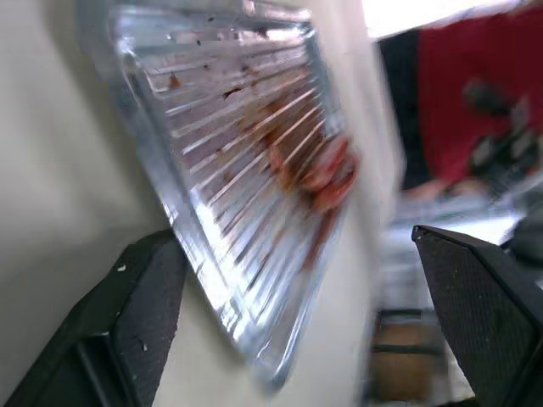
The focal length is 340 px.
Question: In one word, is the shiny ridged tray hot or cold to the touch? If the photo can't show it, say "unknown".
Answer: Unknown

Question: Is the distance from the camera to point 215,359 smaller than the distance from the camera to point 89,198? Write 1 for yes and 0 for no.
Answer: 0

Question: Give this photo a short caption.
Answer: Ridged metal tray between gripper fingers

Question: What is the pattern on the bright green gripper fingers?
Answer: The fingers are black, not green; their pads look finely textured.

